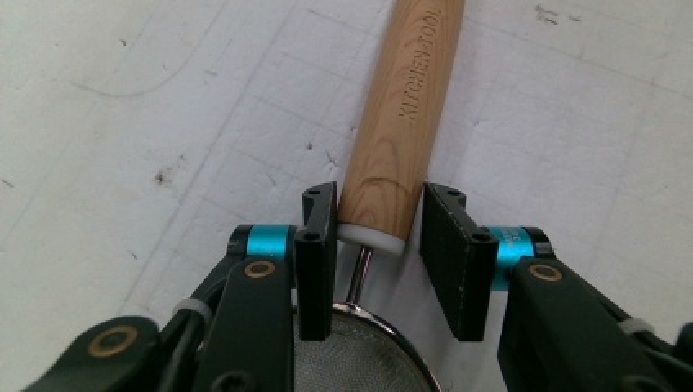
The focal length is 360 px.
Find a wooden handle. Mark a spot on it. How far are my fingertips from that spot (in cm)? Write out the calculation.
Where the fingertips would meet: at (376, 219), depth ~ 11.4 cm
Wooden handle: at (391, 155), depth ~ 8.9 cm
Forward = object depth - fingertip depth = 8.9 - 11.4 = -2.5 cm
Right of the fingertips ~ 0.2 cm
Down from the fingertips ~ -1.8 cm
Straight-line distance = sqrt(forward**2 + right**2 + down**2) = sqrt((-2.5)**2 + 0.2**2 + (-1.8)**2) = 3.1 cm
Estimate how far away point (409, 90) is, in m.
0.10
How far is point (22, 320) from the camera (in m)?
0.12
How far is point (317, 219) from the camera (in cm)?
7.5
